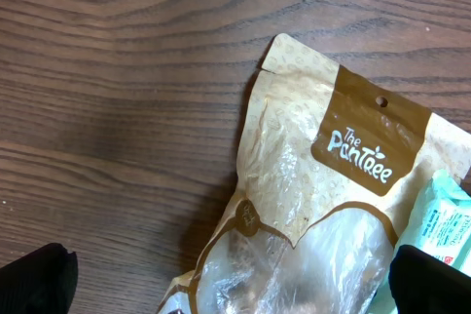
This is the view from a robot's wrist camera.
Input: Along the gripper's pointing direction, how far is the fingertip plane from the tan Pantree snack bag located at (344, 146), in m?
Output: 0.094m
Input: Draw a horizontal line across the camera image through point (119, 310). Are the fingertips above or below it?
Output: Above
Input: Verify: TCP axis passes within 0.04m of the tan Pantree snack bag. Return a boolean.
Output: False
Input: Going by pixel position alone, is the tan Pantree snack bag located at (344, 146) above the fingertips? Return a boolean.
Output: True
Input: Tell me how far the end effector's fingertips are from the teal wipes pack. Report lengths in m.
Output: 0.169m
